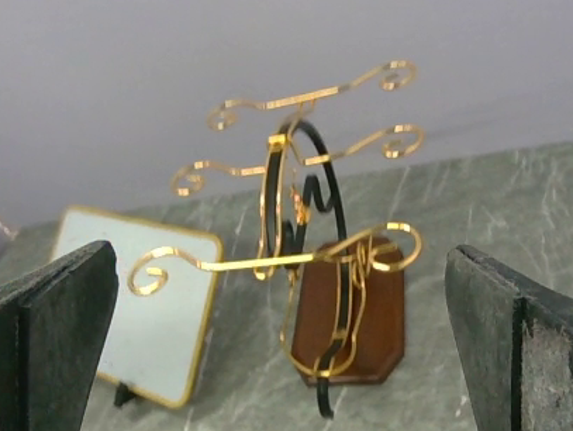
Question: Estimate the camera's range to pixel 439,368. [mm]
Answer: 620 mm.

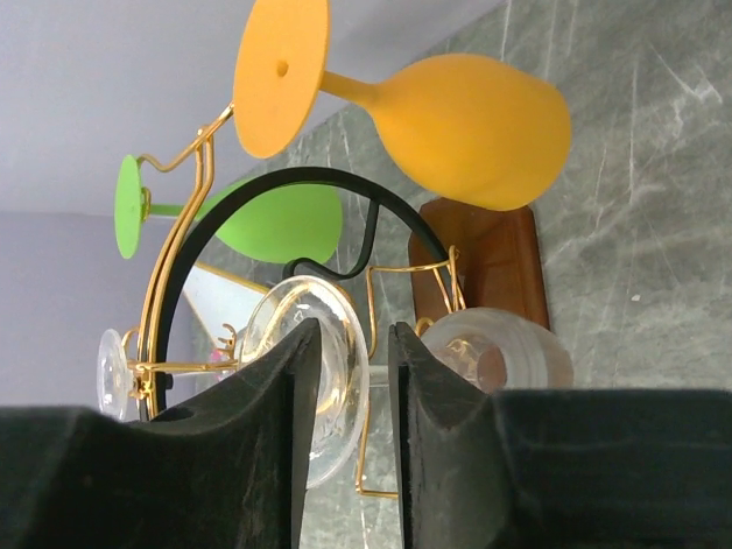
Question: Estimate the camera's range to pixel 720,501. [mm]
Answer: 30 mm.

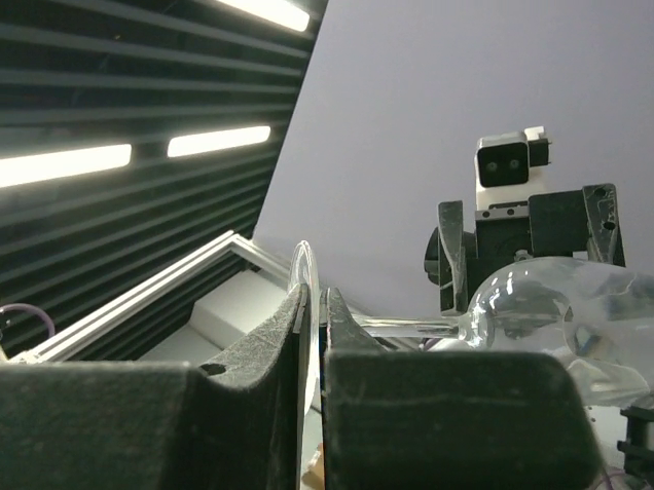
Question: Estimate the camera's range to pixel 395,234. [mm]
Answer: 860 mm.

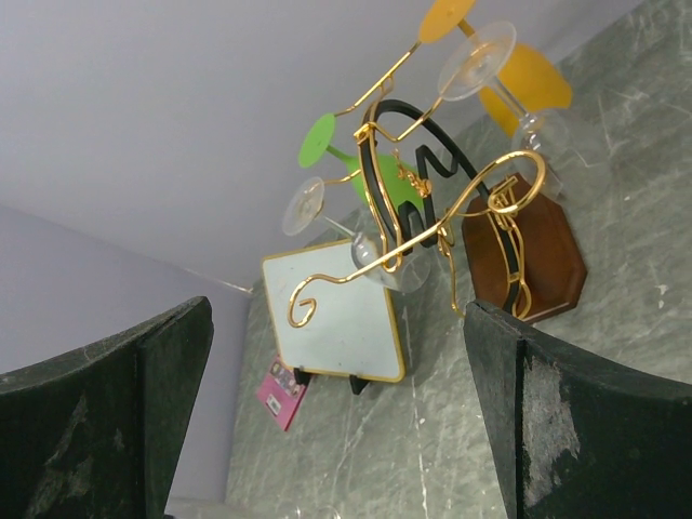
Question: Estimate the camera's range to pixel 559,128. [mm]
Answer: 364 mm.

